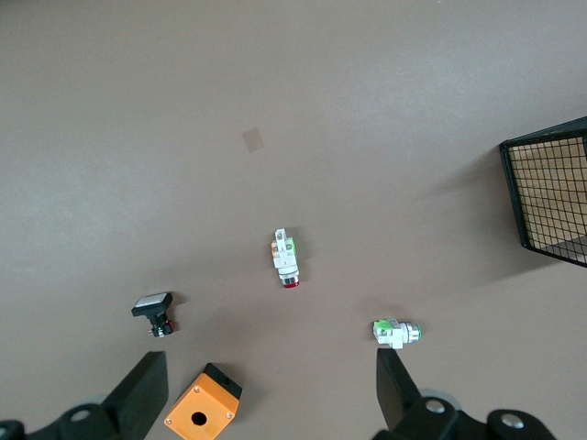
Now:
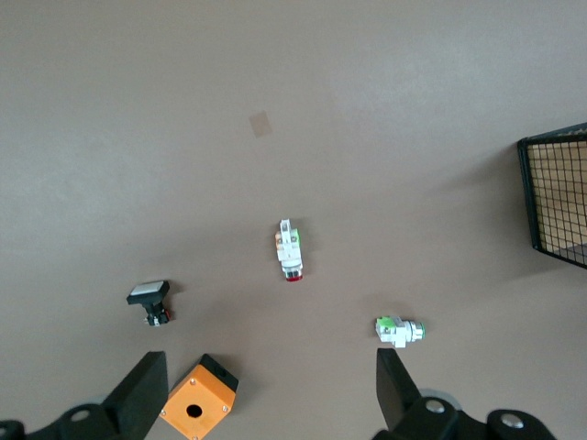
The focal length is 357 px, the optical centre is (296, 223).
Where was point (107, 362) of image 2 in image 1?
[115, 374]
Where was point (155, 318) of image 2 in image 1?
[159, 329]
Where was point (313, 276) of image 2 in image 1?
[309, 282]
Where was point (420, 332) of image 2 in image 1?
[416, 333]
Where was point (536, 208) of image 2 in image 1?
[521, 207]
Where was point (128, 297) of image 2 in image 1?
[133, 309]
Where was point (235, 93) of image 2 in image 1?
[228, 111]
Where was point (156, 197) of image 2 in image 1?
[157, 212]
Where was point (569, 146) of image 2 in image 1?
[544, 146]
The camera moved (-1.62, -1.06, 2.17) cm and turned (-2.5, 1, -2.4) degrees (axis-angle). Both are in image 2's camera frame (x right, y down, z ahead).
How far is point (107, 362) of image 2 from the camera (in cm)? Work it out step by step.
In image 1: (115, 374)
Lens distortion: small
With the camera's turn undone = (115, 374) rotated by (2.5, -1, 2.4) degrees = (104, 350)
Shift in y = 350 - 362 = -12 px
Pixels from centre = 350 - 223 = 127 px
Depth = (focal length × move down - pixels from centre × move ahead) / shift = (357 × (-1.06) - 127 × 2.17) / (-12) = (-378.42 - 275.59) / (-12) = -654.01 / (-12) = 54.5 cm
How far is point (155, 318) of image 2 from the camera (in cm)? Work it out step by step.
In image 1: (159, 329)
Lens distortion: small
With the camera's turn undone = (159, 329) rotated by (2.5, -1, 2.4) degrees = (149, 307)
Shift in y = 307 - 318 = -11 px
Pixels from centre = 307 - 223 = 84 px
Depth = (focal length × move down - pixels from centre × move ahead) / shift = (357 × (-1.06) - 84 × 2.17) / (-11) = (-378.42 - 182.28) / (-11) = -560.7 / (-11) = 51.0 cm
